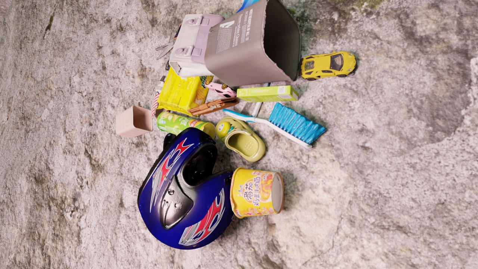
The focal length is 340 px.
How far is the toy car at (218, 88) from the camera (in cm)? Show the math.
Opposite edges: (205, 81), (236, 96)
True size ≈ 11.0 cm
Size in pixels = √((236 - 205)² + (96 - 81)²) = 34 px
Depth = focal length · true size / size in pixels = 340 · 11.0 / 34 = 110.0 cm
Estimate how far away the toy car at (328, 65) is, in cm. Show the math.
Opposite edges: (300, 68), (356, 62)
True size ≈ 15.2 cm
Size in pixels = √((356 - 300)² + (68 - 62)²) = 56 px
Depth = focal length · true size / size in pixels = 340 · 15.2 / 56 = 92.3 cm
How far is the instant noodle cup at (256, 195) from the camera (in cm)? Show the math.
Opposite edges: (229, 193), (283, 193)
True size ≈ 14.3 cm
Size in pixels = 283 - 229 = 54 px
Depth = focal length · true size / size in pixels = 340 · 14.3 / 54 = 90.0 cm
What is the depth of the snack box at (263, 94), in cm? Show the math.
Opposite edges: (236, 95), (297, 92)
True size ≈ 17.3 cm
Size in pixels = √((297 - 236)² + (95 - 92)²) = 61 px
Depth = focal length · true size / size in pixels = 340 · 17.3 / 61 = 96.4 cm
